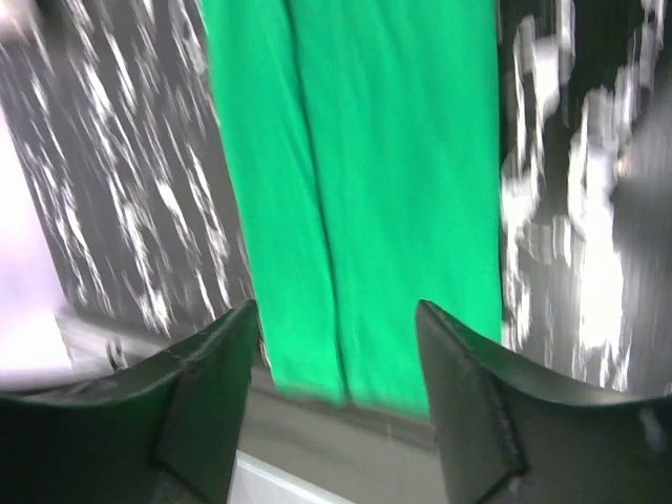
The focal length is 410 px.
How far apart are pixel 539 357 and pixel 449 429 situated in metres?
0.213

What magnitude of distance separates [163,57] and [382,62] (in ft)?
0.741

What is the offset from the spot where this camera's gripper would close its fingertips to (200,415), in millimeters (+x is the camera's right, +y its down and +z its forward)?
(-28, 14, -62)

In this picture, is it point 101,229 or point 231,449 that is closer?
point 231,449

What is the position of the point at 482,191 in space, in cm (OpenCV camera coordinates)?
(9.2, -4.2, 26.5)

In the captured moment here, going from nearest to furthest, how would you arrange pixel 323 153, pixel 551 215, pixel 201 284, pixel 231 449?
pixel 231 449 → pixel 551 215 → pixel 323 153 → pixel 201 284

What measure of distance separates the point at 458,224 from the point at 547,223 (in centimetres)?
5.5

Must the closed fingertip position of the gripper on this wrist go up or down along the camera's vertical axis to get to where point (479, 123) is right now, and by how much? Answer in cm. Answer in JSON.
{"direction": "up", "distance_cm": 10.2}

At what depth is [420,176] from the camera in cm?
28.2

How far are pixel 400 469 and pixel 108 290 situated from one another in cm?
45.2

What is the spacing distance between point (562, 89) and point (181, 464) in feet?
0.831

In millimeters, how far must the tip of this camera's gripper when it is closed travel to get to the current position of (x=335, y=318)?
217

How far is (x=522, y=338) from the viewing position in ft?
0.940

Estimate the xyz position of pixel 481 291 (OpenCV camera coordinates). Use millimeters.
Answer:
(99, 24, 287)

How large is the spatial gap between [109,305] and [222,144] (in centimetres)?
35.2

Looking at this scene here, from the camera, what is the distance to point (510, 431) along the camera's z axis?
67mm

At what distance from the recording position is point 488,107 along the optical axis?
9.75 inches

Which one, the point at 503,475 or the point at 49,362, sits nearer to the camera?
the point at 503,475

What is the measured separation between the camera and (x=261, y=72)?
0.320 m

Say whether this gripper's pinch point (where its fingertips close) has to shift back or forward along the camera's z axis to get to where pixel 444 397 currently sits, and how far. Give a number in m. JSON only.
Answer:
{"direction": "back", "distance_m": 0.041}

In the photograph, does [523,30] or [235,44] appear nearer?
[523,30]

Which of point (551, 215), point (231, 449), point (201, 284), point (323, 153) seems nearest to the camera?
point (231, 449)

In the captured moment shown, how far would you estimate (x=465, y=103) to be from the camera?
0.253m

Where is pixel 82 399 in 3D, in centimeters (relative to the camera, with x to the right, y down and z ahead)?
(-4.1, 2.3, 6.5)

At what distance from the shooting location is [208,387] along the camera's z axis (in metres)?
0.092

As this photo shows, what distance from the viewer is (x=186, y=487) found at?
8.0 centimetres

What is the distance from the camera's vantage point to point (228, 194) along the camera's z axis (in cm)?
39.0
